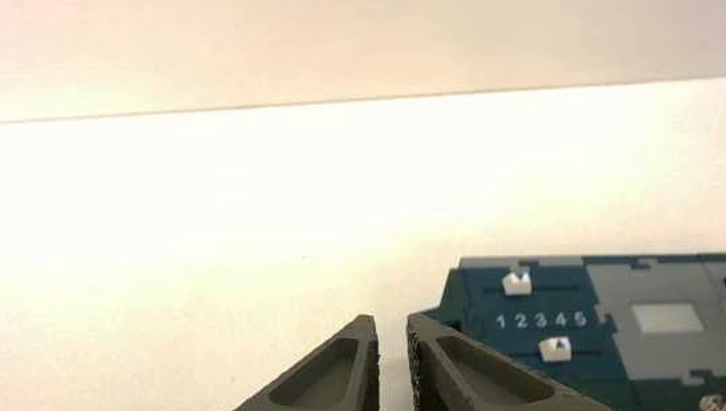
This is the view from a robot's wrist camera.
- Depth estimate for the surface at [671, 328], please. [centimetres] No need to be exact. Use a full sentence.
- The surface at [671, 328] sits 43 cm from the camera.
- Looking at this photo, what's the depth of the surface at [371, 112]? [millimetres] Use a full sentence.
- Seen from the camera, the surface at [371, 112] lies at a depth of 719 mm.
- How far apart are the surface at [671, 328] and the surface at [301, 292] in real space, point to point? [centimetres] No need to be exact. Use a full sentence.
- Measured in 3D, the distance from the surface at [671, 328] to the surface at [301, 292] is 30 cm.
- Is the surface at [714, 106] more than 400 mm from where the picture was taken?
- yes
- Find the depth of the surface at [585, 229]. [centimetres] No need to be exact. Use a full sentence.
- Measured from the camera, the surface at [585, 229] is 61 cm away.
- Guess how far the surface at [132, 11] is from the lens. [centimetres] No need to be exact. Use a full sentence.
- Seen from the camera, the surface at [132, 11] lies at a depth of 61 cm.
